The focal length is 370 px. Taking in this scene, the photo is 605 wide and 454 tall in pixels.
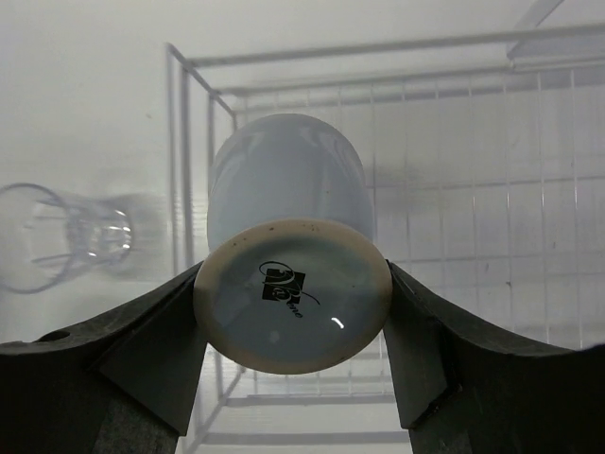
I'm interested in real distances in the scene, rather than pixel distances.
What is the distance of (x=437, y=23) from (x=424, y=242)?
0.20 meters

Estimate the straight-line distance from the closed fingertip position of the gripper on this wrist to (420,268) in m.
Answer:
0.22

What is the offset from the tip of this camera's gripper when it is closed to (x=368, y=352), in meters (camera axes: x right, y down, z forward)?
(0.060, 0.100, 0.197)

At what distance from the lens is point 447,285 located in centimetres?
34.0

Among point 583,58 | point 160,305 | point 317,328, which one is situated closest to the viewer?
point 160,305

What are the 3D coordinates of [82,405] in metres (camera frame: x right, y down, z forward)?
(-0.042, 0.033, 0.068)

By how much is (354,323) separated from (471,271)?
254mm

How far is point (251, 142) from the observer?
0.487 feet

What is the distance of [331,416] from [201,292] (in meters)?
0.29

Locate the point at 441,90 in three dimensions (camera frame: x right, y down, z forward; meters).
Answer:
(0.122, -0.124, 0.339)

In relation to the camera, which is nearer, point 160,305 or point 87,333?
point 87,333

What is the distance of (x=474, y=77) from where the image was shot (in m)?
0.34

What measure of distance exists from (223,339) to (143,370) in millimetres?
34

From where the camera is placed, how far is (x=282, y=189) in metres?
0.13

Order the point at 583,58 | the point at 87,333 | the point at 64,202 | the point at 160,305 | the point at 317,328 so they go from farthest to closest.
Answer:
the point at 64,202 > the point at 583,58 > the point at 317,328 > the point at 160,305 > the point at 87,333

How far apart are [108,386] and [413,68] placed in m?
0.35

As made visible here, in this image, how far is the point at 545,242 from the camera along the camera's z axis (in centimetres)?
33.3

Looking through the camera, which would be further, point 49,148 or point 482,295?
point 49,148

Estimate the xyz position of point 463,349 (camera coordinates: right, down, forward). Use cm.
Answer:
(2.9, 2.3, 6.9)

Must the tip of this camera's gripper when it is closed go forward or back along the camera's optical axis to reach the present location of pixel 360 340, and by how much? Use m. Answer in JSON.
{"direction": "back", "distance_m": 0.025}

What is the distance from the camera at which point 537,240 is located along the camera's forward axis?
0.33 meters

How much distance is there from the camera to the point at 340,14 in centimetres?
34.5

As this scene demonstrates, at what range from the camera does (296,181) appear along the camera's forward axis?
13.2cm

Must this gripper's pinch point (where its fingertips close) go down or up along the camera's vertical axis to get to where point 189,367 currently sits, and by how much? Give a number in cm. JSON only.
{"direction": "down", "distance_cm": 2.9}

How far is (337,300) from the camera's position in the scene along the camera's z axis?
11.9 centimetres

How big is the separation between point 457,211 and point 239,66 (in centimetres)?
24.5

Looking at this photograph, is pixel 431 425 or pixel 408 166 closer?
pixel 431 425
